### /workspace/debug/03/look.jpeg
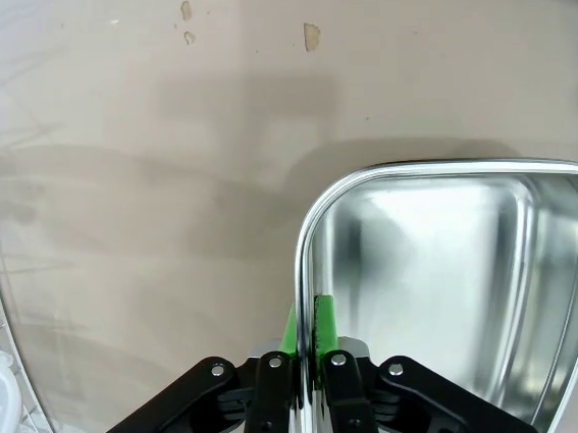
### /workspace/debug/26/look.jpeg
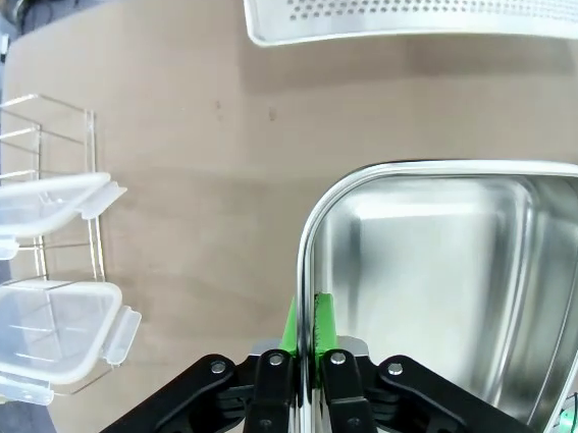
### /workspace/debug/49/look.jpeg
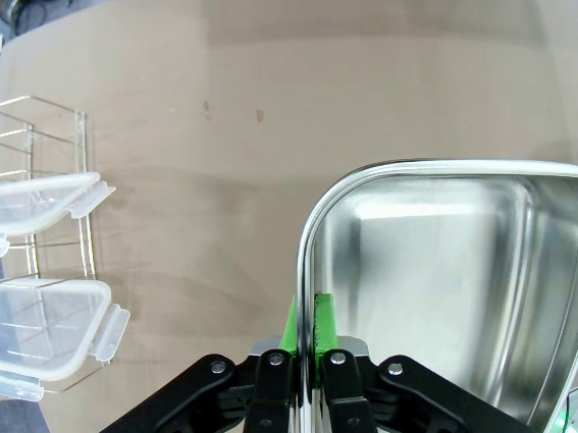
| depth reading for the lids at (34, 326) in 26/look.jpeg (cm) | 30.1 |
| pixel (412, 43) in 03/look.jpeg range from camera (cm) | 14.2 |
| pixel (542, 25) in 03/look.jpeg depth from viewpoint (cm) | 13.3 |
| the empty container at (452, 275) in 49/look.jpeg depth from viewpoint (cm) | 21.1 |
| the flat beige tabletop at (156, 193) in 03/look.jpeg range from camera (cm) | 16.5 |
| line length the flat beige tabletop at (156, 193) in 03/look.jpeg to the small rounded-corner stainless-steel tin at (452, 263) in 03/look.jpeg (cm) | 14.3 |
